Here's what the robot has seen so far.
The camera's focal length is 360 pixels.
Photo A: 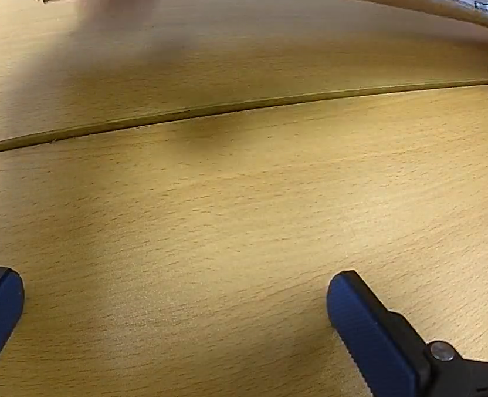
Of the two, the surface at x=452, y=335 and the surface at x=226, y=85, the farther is the surface at x=226, y=85.
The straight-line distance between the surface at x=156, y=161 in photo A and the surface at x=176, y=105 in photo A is 3.2 cm.
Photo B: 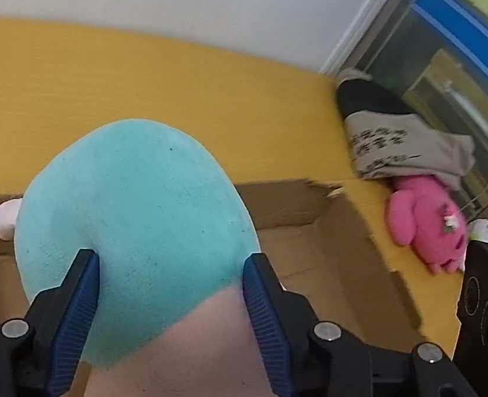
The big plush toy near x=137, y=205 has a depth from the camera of 11.2 cm.
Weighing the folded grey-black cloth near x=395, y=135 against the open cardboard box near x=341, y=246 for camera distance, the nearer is the open cardboard box.
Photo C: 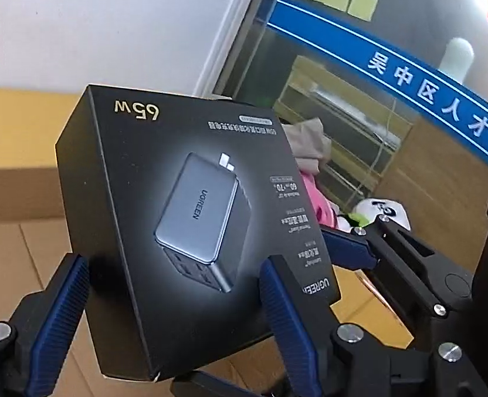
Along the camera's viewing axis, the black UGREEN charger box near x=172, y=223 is 10.6 cm out.
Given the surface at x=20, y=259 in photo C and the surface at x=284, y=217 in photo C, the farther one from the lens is the surface at x=20, y=259 in photo C.
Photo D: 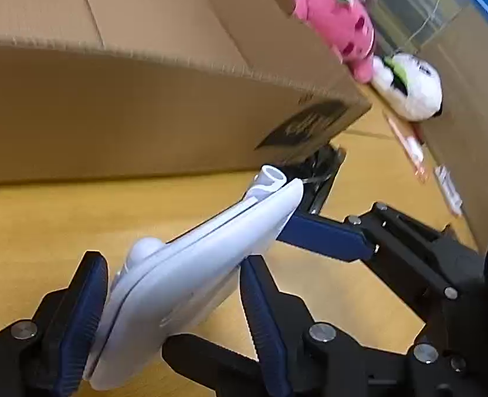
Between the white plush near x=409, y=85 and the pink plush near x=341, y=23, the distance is 21.7 cm.
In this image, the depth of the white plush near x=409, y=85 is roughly 65.4 cm.
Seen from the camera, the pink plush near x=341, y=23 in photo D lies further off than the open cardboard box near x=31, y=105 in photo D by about 42.8 cm.
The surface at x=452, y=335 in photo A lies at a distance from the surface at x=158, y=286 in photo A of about 12.9 cm.
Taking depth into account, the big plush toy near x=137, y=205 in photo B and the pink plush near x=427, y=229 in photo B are 63.1 cm apart.
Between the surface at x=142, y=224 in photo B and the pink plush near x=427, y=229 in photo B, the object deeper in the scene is the pink plush near x=427, y=229 in photo B.
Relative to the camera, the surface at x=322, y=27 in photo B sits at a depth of 87.7 cm.
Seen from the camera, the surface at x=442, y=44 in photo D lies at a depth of 74.2 cm.
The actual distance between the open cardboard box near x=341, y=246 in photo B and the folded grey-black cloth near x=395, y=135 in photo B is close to 36.7 cm.
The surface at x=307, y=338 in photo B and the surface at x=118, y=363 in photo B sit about 6.7 cm from each other.
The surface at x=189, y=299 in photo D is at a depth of 10.5 cm.
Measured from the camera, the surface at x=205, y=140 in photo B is 50.6 cm away.
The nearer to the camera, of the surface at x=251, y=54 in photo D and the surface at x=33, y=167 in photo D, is the surface at x=33, y=167 in photo D.
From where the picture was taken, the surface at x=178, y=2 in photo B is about 61.9 cm away.
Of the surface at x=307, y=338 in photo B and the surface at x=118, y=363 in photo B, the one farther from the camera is the surface at x=118, y=363 in photo B.
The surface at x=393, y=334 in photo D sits 30.6 cm from the camera.
